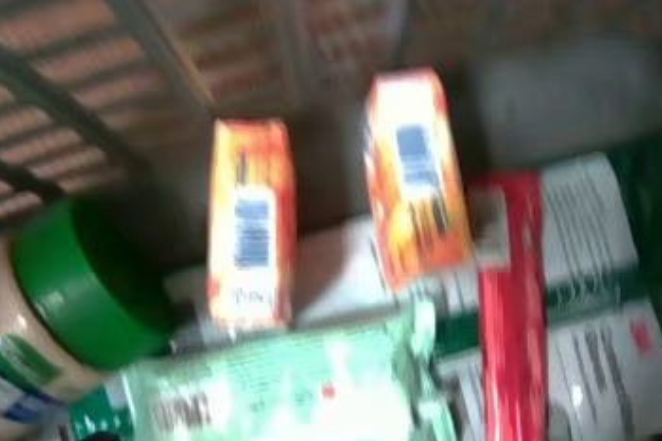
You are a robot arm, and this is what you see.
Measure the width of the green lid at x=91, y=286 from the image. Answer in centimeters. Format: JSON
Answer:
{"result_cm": 6.1}
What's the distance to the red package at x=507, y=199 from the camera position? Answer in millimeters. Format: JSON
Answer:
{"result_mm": 270}
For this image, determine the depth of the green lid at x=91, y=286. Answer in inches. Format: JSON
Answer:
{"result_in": 8.0}
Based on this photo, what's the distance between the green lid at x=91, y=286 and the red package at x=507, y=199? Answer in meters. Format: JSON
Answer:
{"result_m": 0.169}
